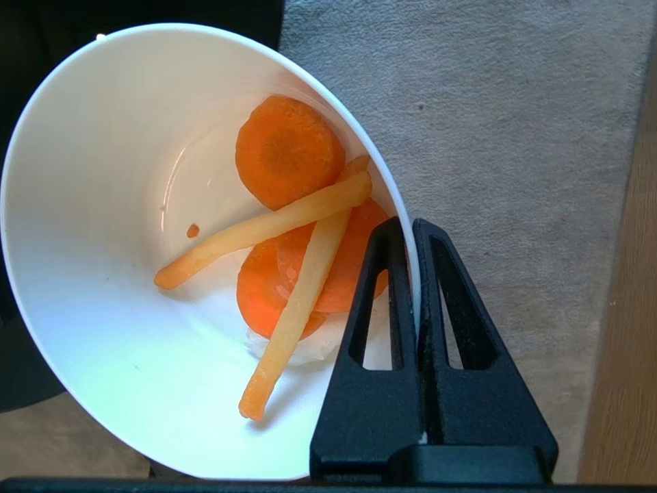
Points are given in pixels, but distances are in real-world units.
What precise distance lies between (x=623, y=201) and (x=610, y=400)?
41.9cm

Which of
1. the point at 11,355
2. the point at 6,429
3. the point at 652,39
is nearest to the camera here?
the point at 11,355

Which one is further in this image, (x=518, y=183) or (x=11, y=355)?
(x=518, y=183)

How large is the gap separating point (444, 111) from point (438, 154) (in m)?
0.069

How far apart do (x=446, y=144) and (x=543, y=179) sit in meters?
0.171

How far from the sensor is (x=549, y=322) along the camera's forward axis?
2.561ft

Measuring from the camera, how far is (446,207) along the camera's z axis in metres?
0.740

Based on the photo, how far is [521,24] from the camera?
0.617 metres

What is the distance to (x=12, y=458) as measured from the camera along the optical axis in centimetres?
119.6

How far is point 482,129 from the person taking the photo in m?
0.682

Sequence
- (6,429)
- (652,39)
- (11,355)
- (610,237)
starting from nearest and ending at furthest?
1. (11,355)
2. (652,39)
3. (610,237)
4. (6,429)

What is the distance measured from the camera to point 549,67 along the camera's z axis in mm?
630

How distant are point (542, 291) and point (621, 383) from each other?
0.268 metres

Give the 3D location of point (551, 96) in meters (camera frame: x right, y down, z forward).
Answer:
(0.345, -0.233, 0.643)

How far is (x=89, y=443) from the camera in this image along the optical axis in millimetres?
1123

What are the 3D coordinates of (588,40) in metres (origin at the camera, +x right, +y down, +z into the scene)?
(0.384, -0.304, 0.606)

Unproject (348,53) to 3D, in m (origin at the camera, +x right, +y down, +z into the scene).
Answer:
(0.033, -0.300, 0.682)

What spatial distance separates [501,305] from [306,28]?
58.0 centimetres

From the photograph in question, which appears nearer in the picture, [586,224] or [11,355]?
[11,355]

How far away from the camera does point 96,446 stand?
112.1 cm

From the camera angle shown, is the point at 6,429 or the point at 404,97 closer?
the point at 404,97

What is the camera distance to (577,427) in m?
0.857

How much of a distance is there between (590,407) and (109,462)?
113.7 centimetres
